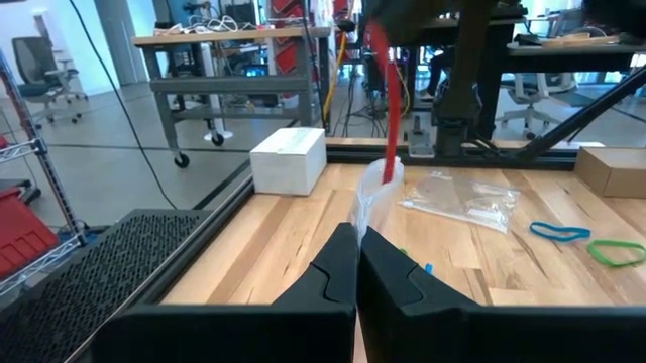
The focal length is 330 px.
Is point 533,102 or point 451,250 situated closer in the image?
point 451,250

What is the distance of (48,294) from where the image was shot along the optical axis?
1.963 ft

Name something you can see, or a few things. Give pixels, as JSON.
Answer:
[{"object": "red rubber band", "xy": [394, 106]}]

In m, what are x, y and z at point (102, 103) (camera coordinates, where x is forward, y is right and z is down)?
(5.076, -3.500, -1.277)

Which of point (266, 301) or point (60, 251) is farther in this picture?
point (60, 251)

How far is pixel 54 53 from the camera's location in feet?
15.264

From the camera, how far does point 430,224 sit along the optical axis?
0.488m

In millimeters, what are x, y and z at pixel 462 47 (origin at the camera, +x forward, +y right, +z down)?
(529, 223, -223)

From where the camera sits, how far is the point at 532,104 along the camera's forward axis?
3.096 m

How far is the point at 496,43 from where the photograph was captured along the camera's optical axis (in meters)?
0.906

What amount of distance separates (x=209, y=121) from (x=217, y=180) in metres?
1.147

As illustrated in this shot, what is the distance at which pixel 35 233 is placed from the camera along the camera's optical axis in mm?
1020

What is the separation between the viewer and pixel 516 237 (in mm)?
446

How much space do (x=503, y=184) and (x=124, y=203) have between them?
2363 millimetres

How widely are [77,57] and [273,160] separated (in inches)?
233.83

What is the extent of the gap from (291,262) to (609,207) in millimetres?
496

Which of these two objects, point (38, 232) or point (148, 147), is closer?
point (38, 232)

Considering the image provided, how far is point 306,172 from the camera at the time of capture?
56.8 centimetres
